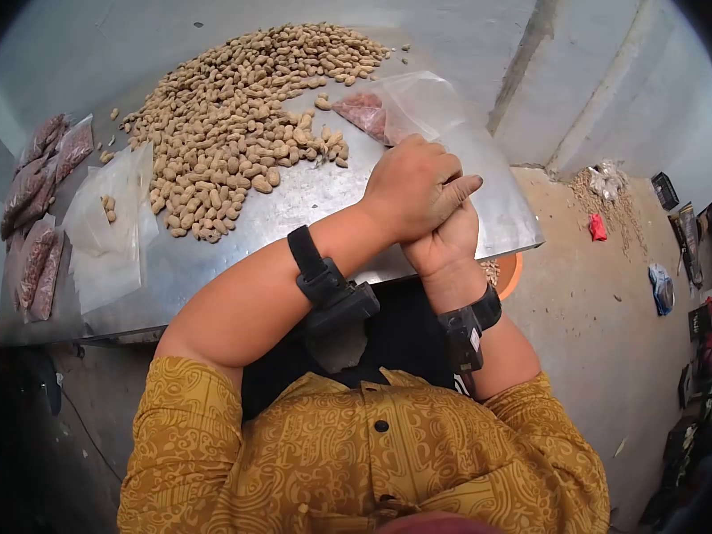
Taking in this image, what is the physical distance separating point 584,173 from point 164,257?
2762 millimetres

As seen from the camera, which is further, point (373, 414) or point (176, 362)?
point (373, 414)

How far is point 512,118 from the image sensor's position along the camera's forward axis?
1.099 meters

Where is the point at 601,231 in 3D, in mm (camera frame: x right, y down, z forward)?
(1901, -273, 1452)

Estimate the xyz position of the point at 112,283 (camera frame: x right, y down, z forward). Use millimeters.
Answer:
(-379, 27, 298)

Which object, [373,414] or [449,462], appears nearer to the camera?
[449,462]

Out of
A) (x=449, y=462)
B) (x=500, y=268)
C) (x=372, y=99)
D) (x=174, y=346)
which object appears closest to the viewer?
(x=449, y=462)

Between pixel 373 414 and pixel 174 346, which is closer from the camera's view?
pixel 174 346

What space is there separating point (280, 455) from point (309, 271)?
15.0 cm

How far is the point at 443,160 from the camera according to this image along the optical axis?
0.226 m

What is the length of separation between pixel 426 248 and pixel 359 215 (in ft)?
0.240

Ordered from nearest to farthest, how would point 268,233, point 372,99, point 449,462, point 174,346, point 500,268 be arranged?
1. point 449,462
2. point 174,346
3. point 268,233
4. point 372,99
5. point 500,268

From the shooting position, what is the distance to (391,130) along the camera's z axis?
1.216 feet

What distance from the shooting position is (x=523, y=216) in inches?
15.40

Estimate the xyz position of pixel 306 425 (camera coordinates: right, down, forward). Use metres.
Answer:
(-0.043, 0.139, 0.207)

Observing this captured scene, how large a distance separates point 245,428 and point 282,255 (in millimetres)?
173

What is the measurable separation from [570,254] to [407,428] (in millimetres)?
1811

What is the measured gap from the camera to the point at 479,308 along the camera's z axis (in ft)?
0.809

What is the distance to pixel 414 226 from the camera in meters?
0.234

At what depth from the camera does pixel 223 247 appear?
1.132ft

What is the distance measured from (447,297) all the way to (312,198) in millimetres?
231

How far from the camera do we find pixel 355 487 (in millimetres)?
147

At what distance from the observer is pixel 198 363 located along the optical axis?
182 mm
